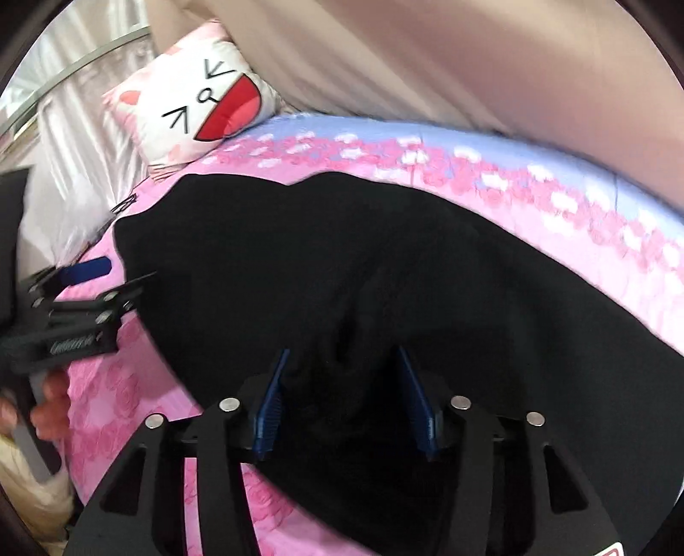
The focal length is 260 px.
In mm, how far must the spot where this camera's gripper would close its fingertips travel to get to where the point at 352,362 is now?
7

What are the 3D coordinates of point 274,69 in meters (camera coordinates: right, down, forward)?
(-0.143, -0.451, 0.398)

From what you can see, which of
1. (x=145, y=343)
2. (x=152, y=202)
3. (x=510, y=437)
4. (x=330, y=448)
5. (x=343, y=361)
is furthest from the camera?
(x=152, y=202)

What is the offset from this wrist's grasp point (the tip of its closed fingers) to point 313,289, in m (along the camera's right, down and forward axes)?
(-0.019, -0.034, 0.027)

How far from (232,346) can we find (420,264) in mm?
123

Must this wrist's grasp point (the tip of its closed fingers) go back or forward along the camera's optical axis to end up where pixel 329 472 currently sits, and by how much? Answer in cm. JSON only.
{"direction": "back", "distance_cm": 3.5}

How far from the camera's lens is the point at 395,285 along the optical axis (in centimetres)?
14.8

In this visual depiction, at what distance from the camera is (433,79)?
27.7cm

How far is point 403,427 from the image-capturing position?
104 mm

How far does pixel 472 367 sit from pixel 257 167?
37.9 cm

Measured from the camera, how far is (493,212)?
212 mm

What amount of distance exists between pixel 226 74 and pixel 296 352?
1.971 feet

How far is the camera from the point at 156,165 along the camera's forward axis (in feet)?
1.455

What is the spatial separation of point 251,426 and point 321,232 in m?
0.145

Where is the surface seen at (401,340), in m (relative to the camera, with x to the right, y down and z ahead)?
(0.029, 0.027, 0.128)

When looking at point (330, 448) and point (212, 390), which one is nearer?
point (330, 448)

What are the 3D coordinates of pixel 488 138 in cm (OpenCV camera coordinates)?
(22.0, -22.3, 31.0)

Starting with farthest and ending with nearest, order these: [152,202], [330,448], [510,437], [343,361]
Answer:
[152,202], [343,361], [330,448], [510,437]

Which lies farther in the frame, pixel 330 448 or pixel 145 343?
pixel 145 343

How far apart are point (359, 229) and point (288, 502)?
17.3 centimetres

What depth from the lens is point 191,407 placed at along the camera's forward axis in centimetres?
14.1

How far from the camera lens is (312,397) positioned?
4.59 inches

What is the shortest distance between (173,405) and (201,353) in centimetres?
4.9

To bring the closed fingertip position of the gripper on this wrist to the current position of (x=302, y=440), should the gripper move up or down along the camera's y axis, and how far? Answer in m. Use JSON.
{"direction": "down", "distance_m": 0.034}

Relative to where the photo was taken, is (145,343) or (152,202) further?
(152,202)

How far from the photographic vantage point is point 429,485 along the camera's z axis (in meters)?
0.083

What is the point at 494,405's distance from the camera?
0.099 metres
